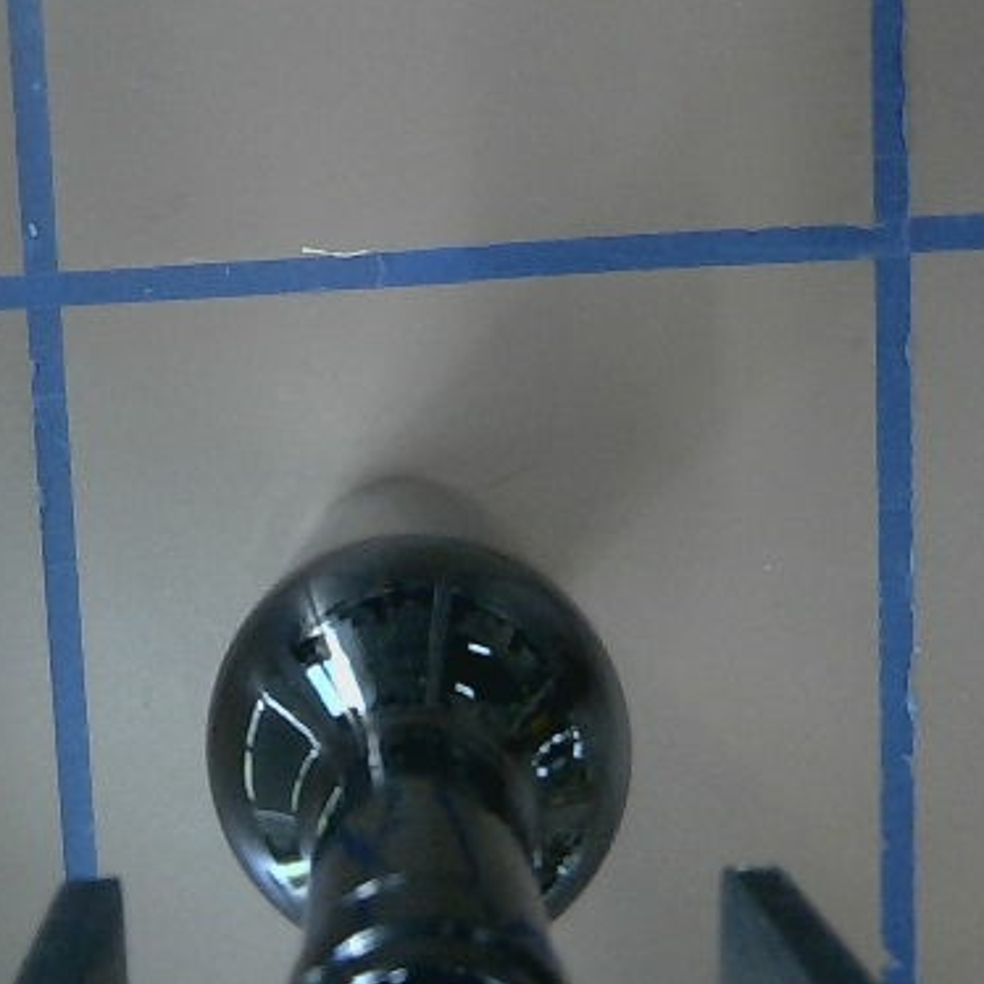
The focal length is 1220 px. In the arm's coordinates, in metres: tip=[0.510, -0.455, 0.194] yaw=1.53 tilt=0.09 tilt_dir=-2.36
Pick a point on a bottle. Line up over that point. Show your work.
Bottle: pixel (422, 751)
Going straight down, the gripper lands at: (419, 919)
Offset right in the image: about 0.000 m
Offset up in the image: about 0.017 m
Image right, in the arm's axes = (cos(yaw), sin(yaw)) = (cos(1.53), sin(1.53)) = (0.041, 0.999)
Image up, in the arm's axes = (-sin(yaw), cos(yaw)) = (-0.999, 0.041)
Move = offset right * image right + offset up * image up = 0.000 * (0.041, 0.999) + 0.017 * (-0.999, 0.041) = (-0.017, 0.001) m
Goal = tip + move = (0.510, -0.455) + (-0.017, 0.001) = (0.493, -0.454) m
Length of the move = sqrt((-0.017)^2 + 0.001^2) = 0.017 m
Lined up before moving (within 0.02 m)? 0.017 < 0.02, so yes
